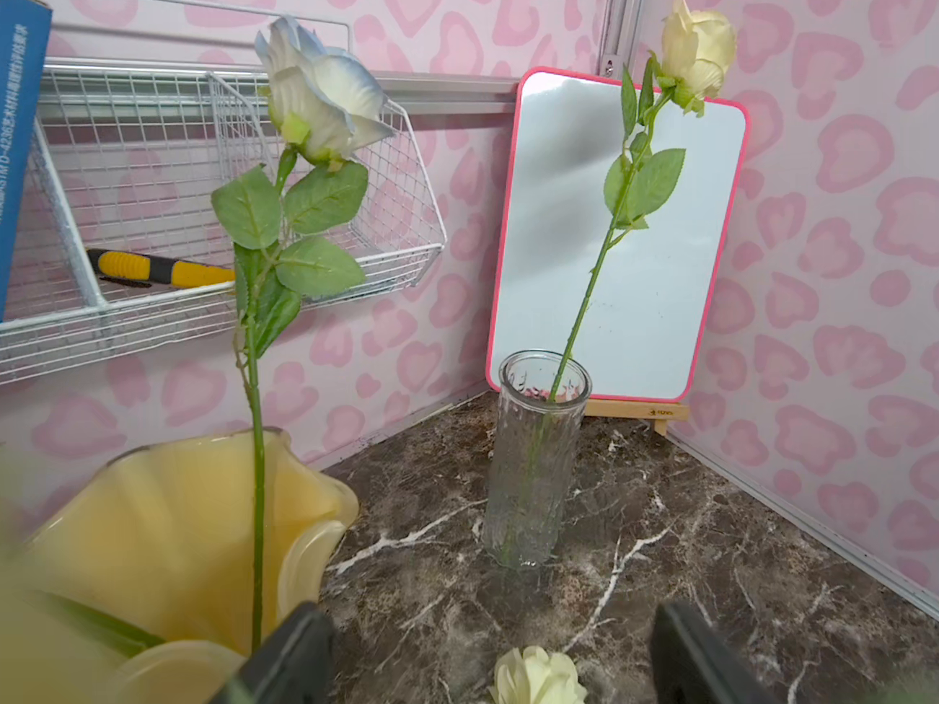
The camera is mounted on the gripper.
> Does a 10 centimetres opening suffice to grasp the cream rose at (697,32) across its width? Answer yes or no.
yes
